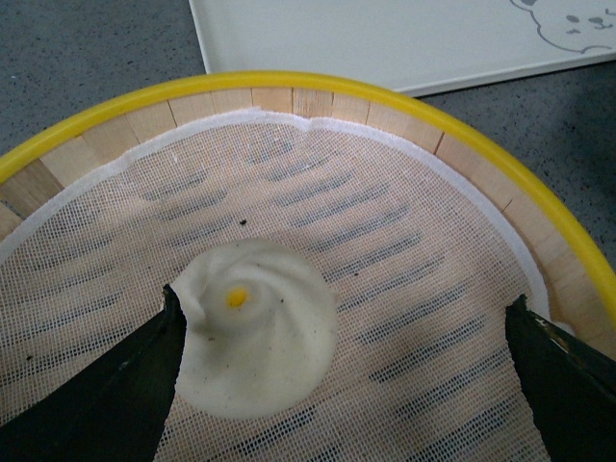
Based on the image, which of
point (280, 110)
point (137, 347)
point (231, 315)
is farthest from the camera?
point (280, 110)

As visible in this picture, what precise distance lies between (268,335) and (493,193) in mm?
101

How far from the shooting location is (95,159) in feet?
0.500

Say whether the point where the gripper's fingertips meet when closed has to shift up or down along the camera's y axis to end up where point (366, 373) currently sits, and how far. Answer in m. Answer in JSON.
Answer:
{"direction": "down", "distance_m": 0.026}

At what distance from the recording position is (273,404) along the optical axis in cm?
10.9

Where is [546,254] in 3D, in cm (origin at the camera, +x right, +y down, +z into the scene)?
(8.2, 0.6, 13.1)

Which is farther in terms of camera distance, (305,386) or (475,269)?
(475,269)

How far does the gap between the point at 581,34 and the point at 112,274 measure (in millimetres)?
360

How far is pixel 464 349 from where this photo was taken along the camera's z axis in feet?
0.449

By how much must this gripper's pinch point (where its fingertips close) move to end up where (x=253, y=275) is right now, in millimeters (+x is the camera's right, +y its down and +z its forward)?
(-25, -10, 12)

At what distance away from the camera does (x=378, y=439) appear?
12.2 centimetres

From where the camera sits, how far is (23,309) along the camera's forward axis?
137mm

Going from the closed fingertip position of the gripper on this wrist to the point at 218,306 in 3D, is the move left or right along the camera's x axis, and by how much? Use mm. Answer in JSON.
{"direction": "left", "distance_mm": 34}

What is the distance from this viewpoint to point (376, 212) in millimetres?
164

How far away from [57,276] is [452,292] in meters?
0.151

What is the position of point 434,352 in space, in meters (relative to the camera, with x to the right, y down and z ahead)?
(0.045, 0.041, 0.136)

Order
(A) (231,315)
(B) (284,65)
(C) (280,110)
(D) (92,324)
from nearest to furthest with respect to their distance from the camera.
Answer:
(A) (231,315) < (D) (92,324) < (C) (280,110) < (B) (284,65)

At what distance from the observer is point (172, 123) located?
16.1cm

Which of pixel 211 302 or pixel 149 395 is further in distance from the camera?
pixel 211 302

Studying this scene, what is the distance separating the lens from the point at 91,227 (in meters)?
0.155

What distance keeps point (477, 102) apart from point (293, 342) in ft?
0.702

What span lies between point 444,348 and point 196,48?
0.252m

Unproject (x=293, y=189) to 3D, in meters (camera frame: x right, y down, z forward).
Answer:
(-0.006, -0.021, 0.171)

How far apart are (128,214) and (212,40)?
17.2 centimetres

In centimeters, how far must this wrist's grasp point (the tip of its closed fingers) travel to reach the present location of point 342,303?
4.3

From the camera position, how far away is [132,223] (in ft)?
0.522

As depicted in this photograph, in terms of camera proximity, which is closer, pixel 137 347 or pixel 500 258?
pixel 137 347
